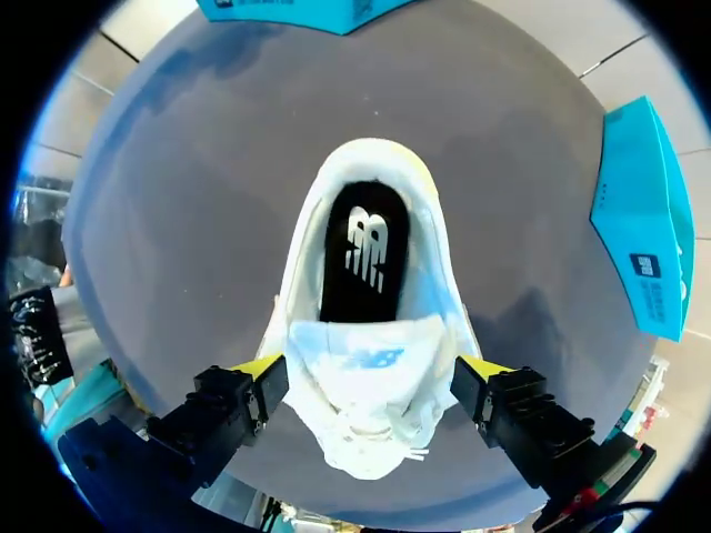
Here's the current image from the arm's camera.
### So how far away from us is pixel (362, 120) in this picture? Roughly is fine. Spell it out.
One hundred ninety-three millimetres.

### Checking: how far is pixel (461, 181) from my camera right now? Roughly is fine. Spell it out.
Two hundred two millimetres.

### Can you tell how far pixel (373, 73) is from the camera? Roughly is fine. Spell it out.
One hundred eighty-eight millimetres.

